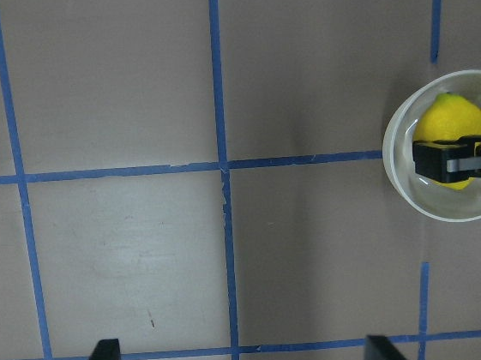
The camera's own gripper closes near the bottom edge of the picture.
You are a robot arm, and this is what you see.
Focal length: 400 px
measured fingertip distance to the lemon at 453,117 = 14.6 in
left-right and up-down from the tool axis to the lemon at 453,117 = right by 9.3 in and up by 4.6 in
